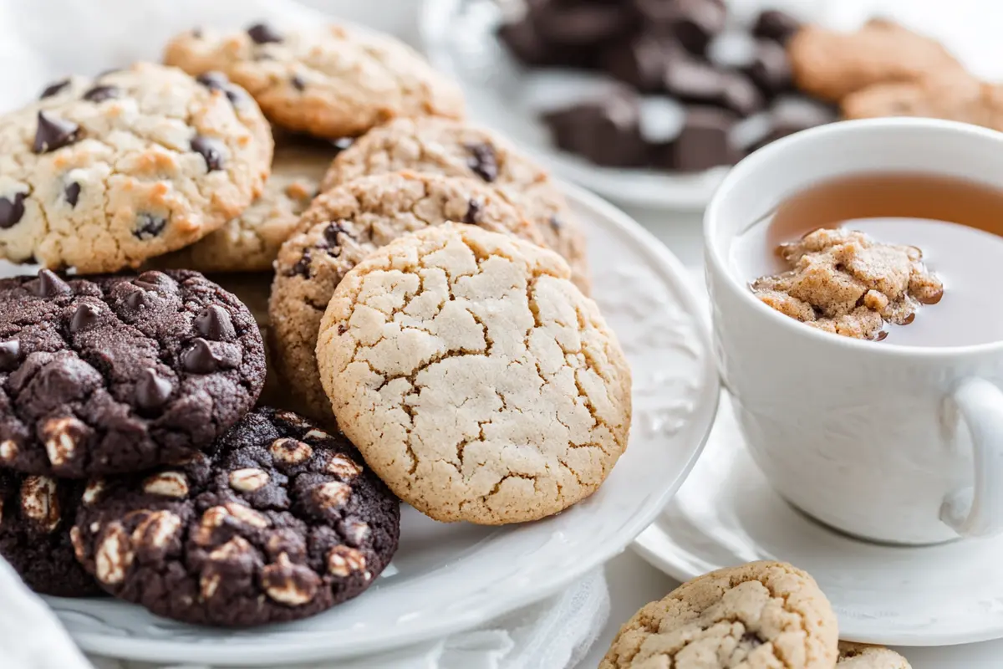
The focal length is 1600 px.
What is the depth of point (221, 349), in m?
0.360
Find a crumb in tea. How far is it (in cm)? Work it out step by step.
Position in the image: (849, 283)
Edges: (756, 281), (942, 287)
Apparent size = sqrt((942 - 756)**2 + (287 - 281)**2) = 186 px
Actual size ~ 4.5 cm
Depth = focal length * actual size / apparent size = 1600 * 4.5 / 186 = 38.7 cm
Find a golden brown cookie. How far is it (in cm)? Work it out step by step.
Position in the image: (476, 377)
Edges: (347, 275), (603, 477)
Apparent size = sqrt((603 - 347)**2 + (477 - 275)**2) = 326 px
Actual size ~ 7.7 cm
Depth = focal length * actual size / apparent size = 1600 * 7.7 / 326 = 37.8 cm
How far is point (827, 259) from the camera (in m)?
0.390
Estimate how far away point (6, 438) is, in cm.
34.1
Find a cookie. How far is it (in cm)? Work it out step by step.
Position in the image: (244, 528)
Edges: (78, 553), (397, 504)
Apparent size = sqrt((397 - 78)**2 + (553 - 504)**2) = 323 px
Actual size ~ 7.0 cm
Depth = focal length * actual size / apparent size = 1600 * 7.0 / 323 = 34.7 cm
